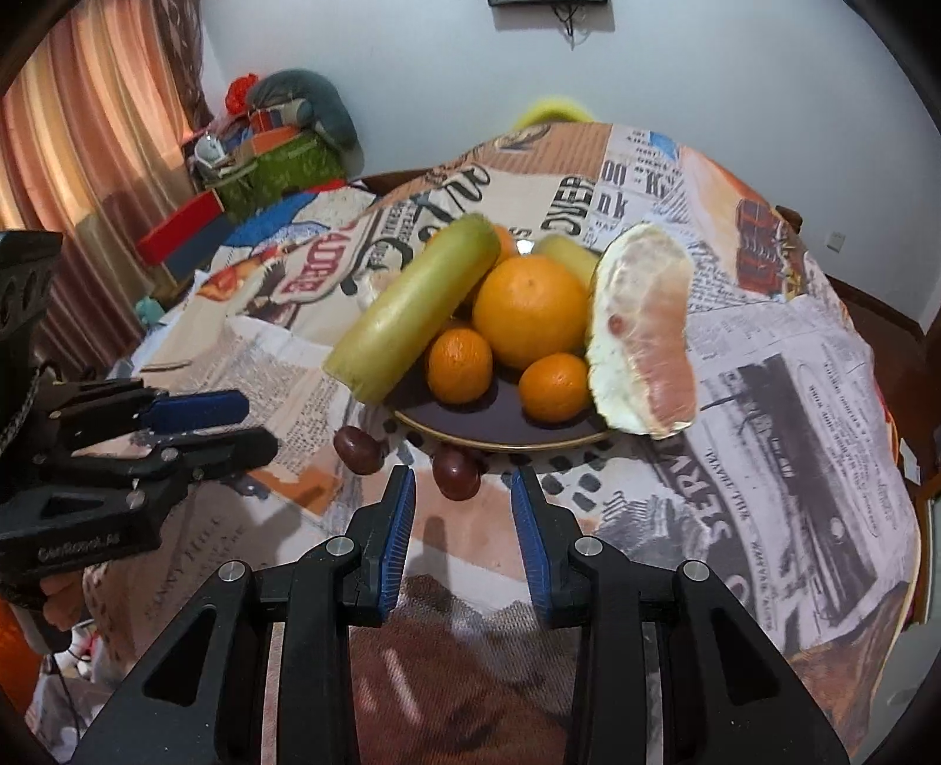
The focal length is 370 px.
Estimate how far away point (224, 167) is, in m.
1.14
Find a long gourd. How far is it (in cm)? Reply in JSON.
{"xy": [412, 309], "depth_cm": 15.7}
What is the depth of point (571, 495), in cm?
14.9
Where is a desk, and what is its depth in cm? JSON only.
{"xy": [765, 412], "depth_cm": 15.1}
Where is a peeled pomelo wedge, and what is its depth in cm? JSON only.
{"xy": [644, 336], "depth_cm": 14.0}
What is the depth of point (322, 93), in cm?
104.9
